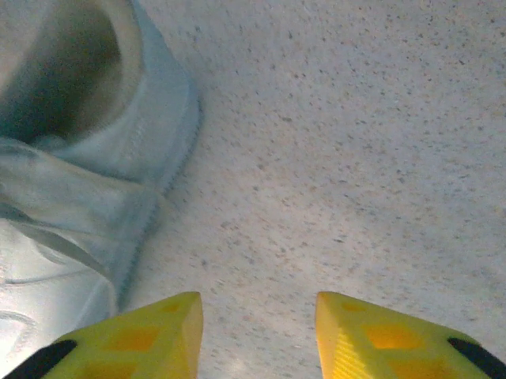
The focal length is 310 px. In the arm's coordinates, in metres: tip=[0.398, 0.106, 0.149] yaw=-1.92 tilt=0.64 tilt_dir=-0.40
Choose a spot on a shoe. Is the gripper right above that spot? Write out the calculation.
Shoe: at (125, 145)
Spot straight below the gripper: (250, 273)
Error right in the image ~ -0.067 m
Error up in the image ~ 0.070 m
Image right, in the arm's axes = (cos(yaw), sin(yaw)) = (cos(-1.92), sin(-1.92)) = (-0.342, -0.940)
Image up, in the arm's axes = (-sin(yaw), cos(yaw)) = (0.940, -0.342)
Move = error right * image right + error up * image up = -0.067 * (-0.342, -0.940) + 0.070 * (0.940, -0.342) = (0.089, 0.039) m
Goal = tip + move = (0.398, 0.106) + (0.089, 0.039) = (0.487, 0.145) m
Length of the move = sqrt(0.089**2 + 0.039**2) = 0.097 m
Lined up (within 0.02 m)? 0.097 >= 0.02, so no
